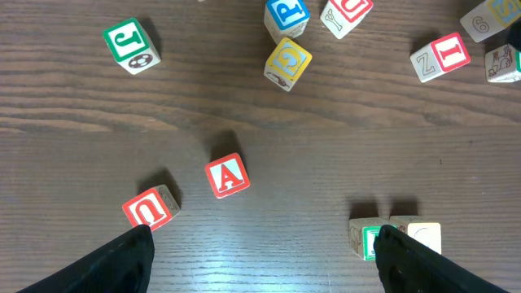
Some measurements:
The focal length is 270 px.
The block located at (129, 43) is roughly 3.2 cm across.
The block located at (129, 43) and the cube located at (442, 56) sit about 27.0 cm from each other.
